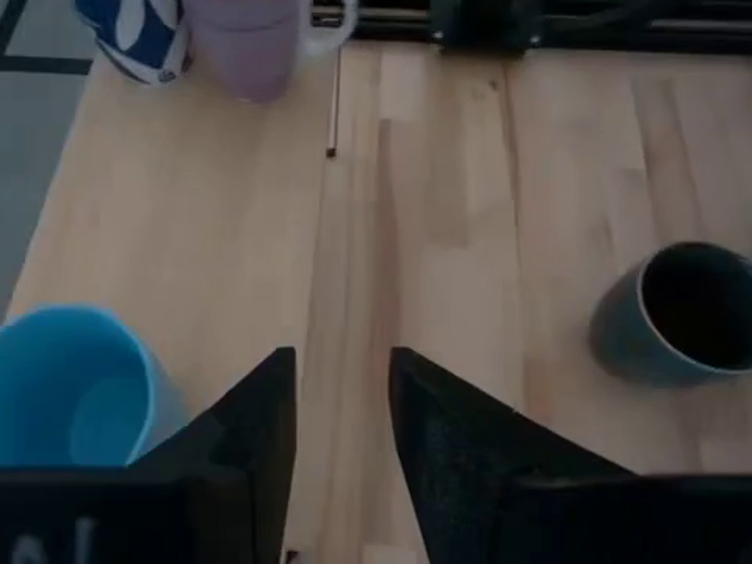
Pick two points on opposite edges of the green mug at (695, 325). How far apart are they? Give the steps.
True size ≈ 10.3 cm
Edge pixels: (695, 242), (695, 383)
Size in pixels = 383 - 242 = 141 px
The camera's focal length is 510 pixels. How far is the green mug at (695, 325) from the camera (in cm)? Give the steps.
Depth = focal length × true size / size in pixels = 510 × 10.3 / 141 = 37.3 cm
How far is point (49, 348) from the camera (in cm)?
24.2
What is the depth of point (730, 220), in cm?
49.8
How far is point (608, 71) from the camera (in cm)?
57.4
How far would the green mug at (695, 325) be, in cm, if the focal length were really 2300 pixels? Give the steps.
Depth = focal length × true size / size in pixels = 2300 × 10.3 / 141 = 168.0 cm
